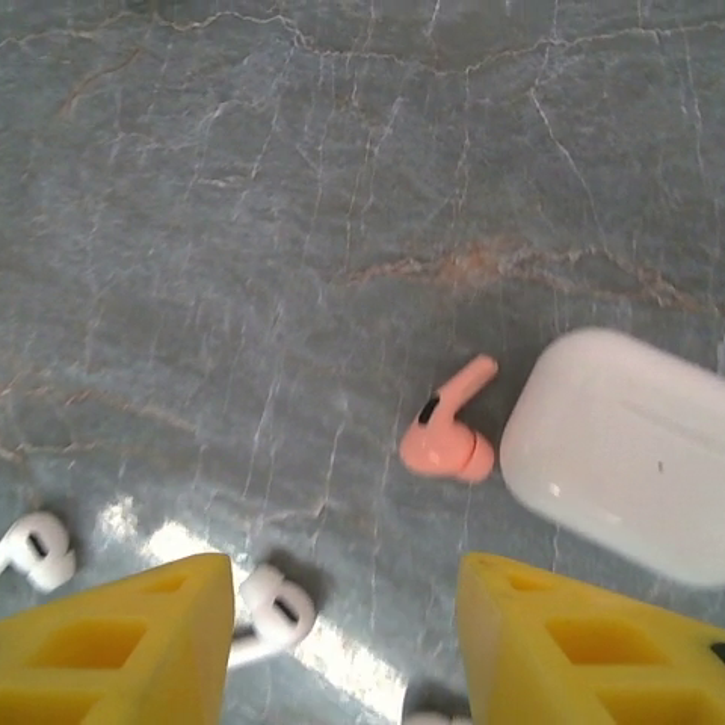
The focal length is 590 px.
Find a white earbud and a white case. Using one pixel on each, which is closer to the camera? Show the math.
White earbud: pixel (32, 547), depth ≈ 16.2 cm
White case: pixel (654, 456), depth ≈ 12.3 cm
Comparison: 12.3 < 16.2
Closer: white case
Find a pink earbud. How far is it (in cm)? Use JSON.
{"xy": [438, 446], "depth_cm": 13.7}
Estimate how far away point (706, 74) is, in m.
0.136
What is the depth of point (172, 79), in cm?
16.3
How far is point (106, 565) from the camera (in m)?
0.172
